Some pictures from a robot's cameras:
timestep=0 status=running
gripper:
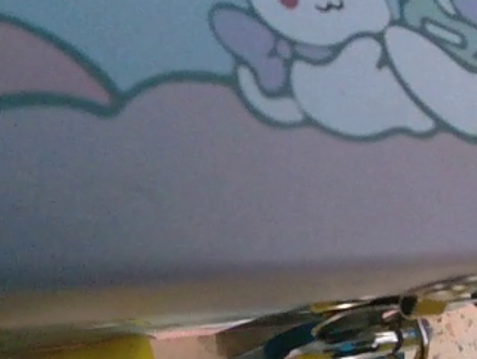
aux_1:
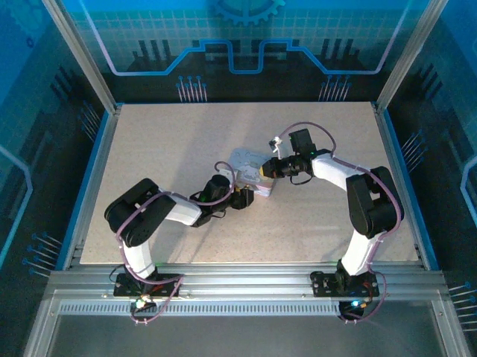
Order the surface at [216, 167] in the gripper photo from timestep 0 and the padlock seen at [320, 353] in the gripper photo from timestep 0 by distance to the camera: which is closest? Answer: surface at [216, 167] in the gripper photo from timestep 0
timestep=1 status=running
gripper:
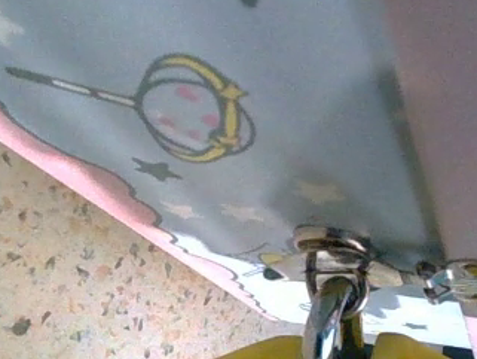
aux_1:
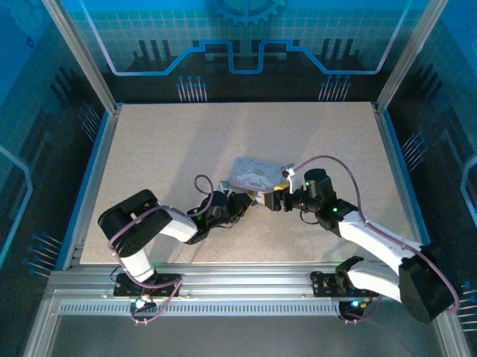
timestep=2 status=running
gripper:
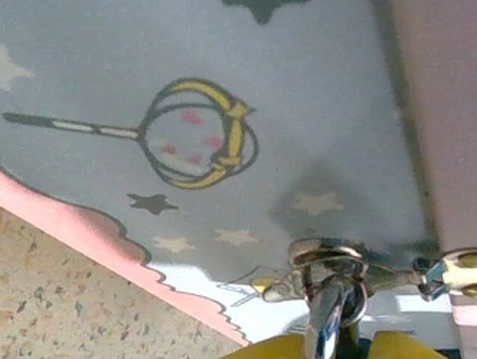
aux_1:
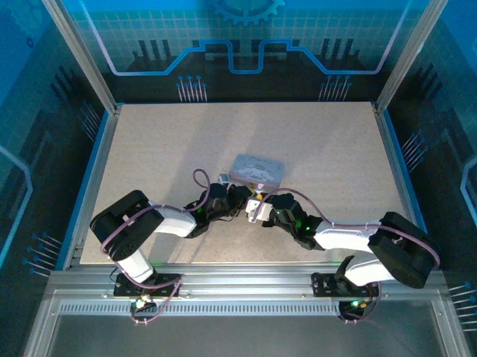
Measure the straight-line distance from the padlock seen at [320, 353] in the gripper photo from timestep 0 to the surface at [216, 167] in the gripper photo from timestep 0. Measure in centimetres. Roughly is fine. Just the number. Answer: 5
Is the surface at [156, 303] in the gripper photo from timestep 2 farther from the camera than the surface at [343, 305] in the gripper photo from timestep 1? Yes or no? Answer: yes
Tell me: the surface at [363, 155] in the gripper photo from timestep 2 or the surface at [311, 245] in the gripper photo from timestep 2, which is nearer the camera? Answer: surface at [363, 155] in the gripper photo from timestep 2
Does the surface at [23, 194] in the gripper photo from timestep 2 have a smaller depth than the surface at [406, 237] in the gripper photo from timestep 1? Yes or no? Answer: no
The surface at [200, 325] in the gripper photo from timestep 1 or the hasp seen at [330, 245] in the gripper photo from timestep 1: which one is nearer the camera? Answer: hasp seen at [330, 245] in the gripper photo from timestep 1
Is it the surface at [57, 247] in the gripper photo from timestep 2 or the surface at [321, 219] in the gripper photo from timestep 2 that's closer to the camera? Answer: surface at [321, 219] in the gripper photo from timestep 2
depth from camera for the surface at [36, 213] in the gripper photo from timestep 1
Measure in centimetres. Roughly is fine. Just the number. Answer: 11
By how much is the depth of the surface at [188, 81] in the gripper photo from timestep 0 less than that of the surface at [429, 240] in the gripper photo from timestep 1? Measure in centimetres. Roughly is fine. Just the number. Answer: 4
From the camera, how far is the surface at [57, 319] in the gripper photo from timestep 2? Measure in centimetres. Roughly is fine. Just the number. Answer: 15
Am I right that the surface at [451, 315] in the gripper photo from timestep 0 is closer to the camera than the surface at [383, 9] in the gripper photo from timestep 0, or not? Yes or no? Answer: no
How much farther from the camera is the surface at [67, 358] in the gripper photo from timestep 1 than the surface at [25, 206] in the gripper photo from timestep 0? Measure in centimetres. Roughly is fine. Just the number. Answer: 9
